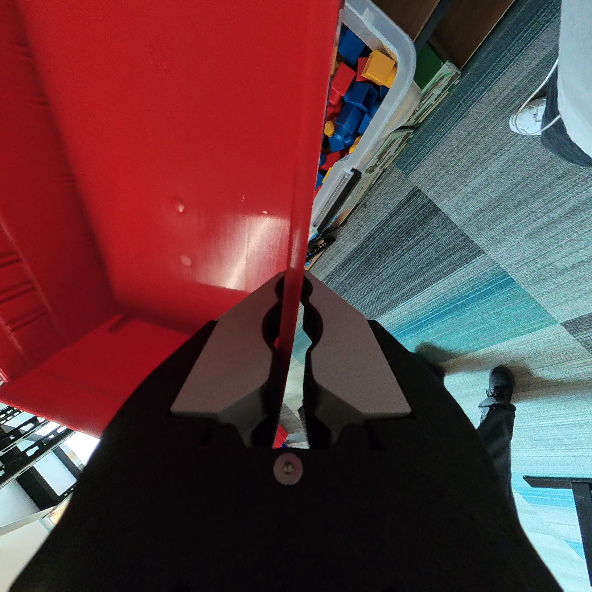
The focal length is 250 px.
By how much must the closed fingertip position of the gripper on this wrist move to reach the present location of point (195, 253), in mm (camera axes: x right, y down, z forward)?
(-80, -20, 45)

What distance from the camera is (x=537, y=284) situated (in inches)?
44.12

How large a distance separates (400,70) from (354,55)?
0.747 ft

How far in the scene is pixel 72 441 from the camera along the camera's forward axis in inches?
101.52

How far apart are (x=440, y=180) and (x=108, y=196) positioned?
1.323 metres

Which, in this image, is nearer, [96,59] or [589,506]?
[96,59]

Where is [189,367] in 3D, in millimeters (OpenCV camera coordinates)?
(-33, 22, 77)

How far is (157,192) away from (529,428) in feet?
7.021

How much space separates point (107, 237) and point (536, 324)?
5.436 ft

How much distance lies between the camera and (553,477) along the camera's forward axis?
152.8 centimetres

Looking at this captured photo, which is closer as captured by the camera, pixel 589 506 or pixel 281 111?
pixel 281 111

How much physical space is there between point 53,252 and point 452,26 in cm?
128.8

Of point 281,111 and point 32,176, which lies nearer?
point 281,111

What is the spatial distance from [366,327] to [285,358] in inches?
1.58

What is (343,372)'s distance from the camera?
0.075 meters

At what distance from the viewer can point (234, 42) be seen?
12.4cm

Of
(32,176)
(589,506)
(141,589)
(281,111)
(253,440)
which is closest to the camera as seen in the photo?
(141,589)

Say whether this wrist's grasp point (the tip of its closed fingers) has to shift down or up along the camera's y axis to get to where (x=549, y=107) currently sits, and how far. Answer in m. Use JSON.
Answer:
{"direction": "up", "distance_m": 0.350}

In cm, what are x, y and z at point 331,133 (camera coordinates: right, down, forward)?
(7.7, -35.2, 53.9)

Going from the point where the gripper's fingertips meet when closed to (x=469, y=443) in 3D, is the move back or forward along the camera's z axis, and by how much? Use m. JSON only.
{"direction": "back", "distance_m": 0.095}

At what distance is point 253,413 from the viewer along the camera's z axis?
7.0 cm

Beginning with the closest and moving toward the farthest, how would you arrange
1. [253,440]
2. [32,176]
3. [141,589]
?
[141,589] < [253,440] < [32,176]

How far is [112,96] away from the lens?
0.506ft

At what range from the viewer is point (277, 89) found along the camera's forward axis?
5.08 inches

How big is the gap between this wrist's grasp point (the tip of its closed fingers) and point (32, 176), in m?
0.197

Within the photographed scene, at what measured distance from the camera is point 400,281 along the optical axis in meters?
1.484

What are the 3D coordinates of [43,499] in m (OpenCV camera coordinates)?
(-1.302, 1.047, 1.279)
